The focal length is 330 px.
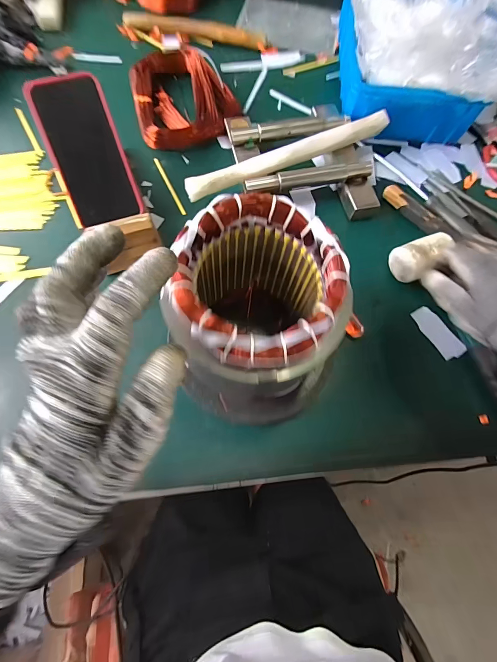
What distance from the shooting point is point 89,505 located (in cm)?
15.2

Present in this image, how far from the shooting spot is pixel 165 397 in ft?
0.52

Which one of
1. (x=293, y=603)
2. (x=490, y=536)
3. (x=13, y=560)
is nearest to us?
(x=13, y=560)

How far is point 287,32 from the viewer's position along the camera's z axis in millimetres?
591

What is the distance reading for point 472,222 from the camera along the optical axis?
1.515 feet

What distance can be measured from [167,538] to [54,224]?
47.9 centimetres

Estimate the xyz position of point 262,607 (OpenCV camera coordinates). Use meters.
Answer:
(0.017, 0.334, 0.395)

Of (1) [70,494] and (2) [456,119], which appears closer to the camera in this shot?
(1) [70,494]

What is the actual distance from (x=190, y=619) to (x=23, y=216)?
0.56 meters

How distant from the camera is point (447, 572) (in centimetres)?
96.4

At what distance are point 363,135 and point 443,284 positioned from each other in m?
0.29

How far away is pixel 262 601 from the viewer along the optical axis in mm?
401

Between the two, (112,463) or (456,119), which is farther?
(456,119)

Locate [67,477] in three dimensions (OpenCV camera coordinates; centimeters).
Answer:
(-8.1, 6.6, 14.6)

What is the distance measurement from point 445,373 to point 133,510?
66.1 centimetres

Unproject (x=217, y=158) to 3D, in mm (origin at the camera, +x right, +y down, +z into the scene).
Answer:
(-47, -262, 494)

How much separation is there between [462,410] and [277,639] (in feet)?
1.08

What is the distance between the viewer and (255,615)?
38.5 cm

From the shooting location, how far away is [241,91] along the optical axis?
555 mm

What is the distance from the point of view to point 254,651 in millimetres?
320

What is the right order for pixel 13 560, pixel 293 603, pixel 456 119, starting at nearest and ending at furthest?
1. pixel 13 560
2. pixel 293 603
3. pixel 456 119

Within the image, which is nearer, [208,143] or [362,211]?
[362,211]

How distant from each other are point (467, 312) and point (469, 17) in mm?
458
